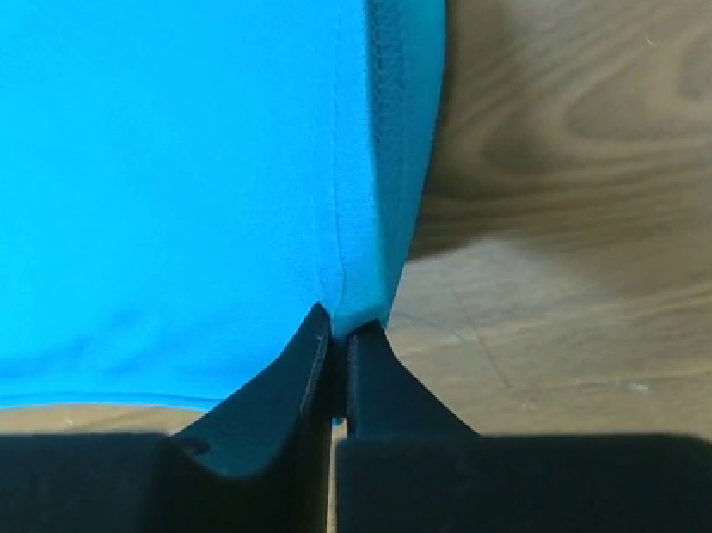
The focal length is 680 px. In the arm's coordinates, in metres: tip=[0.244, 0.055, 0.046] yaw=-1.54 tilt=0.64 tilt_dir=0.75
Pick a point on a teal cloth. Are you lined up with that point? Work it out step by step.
Teal cloth: pixel (131, 49)
Where the gripper would land, going straight down: (405, 257)
Error right in the picture: about -0.081 m
Error up in the picture: about 0.050 m
Picture right, in the arm's axes = (cos(yaw), sin(yaw)) = (cos(-1.54), sin(-1.54)) = (0.031, -1.000)
Picture up, in the arm's axes = (-sin(yaw), cos(yaw)) = (1.000, 0.031)
Move = error right * picture right + error up * picture up = -0.081 * (0.031, -1.000) + 0.050 * (1.000, 0.031) = (0.047, 0.083) m
New position = tip + move = (0.244, 0.055) + (0.047, 0.083) = (0.291, 0.138) m
Length of the move = sqrt(0.047^2 + 0.083^2) = 0.095 m
Lined up (within 0.02 m)? 0.095 >= 0.02, so no
